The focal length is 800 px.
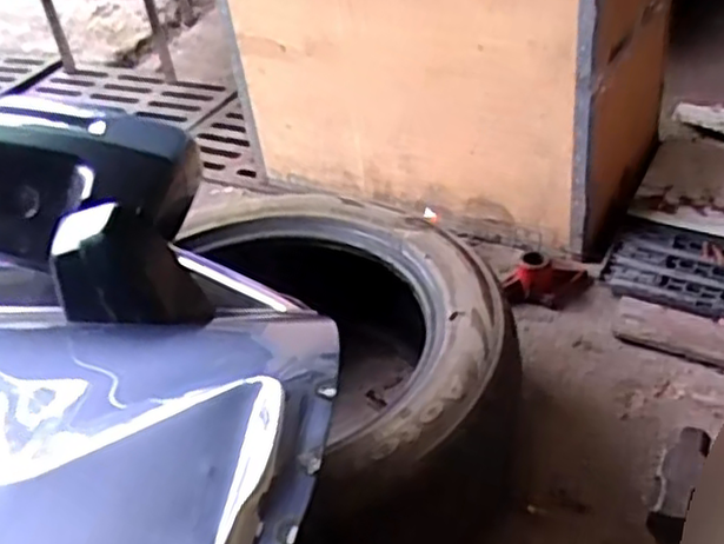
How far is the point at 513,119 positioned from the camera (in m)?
1.218

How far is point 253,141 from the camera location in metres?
1.641

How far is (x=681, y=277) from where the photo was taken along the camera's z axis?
1.165 m

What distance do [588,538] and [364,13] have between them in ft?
2.625

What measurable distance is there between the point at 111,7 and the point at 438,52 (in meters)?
1.695

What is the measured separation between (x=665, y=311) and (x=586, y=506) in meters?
0.350

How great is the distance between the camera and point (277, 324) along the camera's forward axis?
0.717 m

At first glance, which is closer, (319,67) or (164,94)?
(319,67)

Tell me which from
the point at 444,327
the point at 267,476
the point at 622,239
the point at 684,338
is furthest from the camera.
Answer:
the point at 622,239

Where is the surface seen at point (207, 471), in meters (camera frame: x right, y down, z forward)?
(-0.093, 0.121, 0.488)

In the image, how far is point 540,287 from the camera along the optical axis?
3.963 ft

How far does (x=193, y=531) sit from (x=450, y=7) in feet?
2.853

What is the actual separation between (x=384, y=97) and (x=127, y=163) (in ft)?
2.148

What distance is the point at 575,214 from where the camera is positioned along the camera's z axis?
1.228 meters

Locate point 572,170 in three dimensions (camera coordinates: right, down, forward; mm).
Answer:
(319, -154, 1195)

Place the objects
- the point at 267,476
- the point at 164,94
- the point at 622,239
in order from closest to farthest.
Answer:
the point at 267,476, the point at 622,239, the point at 164,94

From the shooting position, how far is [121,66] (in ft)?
7.049

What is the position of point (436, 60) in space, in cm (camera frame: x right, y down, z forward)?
(11.4, -32.0, 121.6)

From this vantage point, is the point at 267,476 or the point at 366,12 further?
the point at 366,12

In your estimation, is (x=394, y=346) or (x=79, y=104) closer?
(x=394, y=346)

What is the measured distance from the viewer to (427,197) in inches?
55.34

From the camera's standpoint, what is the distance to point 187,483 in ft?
1.577

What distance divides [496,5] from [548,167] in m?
0.281
